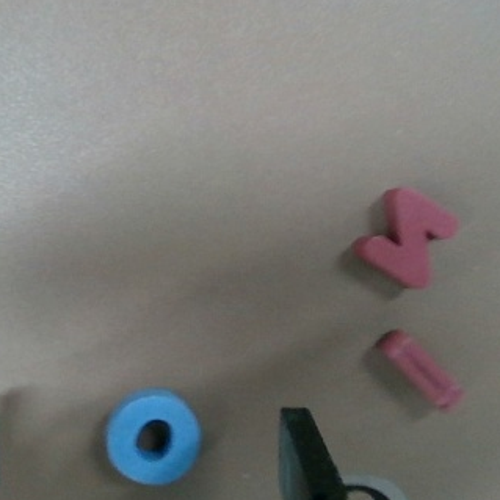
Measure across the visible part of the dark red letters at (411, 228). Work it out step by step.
Physical span ~ 2.6 cm
Endpoints: (384, 275), (429, 200)
Span in the image = sqrt((429 - 384)**2 + (275 - 200)**2) = 87 px
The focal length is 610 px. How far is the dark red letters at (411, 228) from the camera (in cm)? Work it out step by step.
Distance = focal length * physical span / span in the image = 610 * 2.6 / 87 = 18.2 cm
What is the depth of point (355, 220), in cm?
18.2
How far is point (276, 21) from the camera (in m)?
0.178
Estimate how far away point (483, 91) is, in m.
0.188
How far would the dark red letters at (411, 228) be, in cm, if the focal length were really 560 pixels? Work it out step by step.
Distance = focal length * physical span / span in the image = 560 * 2.6 / 87 = 16.7 cm
